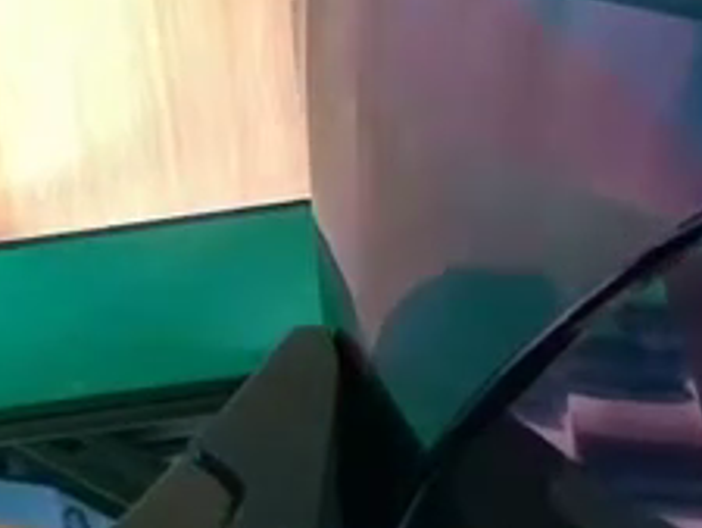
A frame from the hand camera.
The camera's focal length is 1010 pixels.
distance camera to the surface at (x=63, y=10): 21.6 cm
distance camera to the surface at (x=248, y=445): 7.8 cm
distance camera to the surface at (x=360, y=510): 9.4 cm
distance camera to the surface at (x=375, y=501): 8.9 cm
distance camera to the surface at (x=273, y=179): 24.8 cm
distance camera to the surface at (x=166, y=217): 24.7 cm
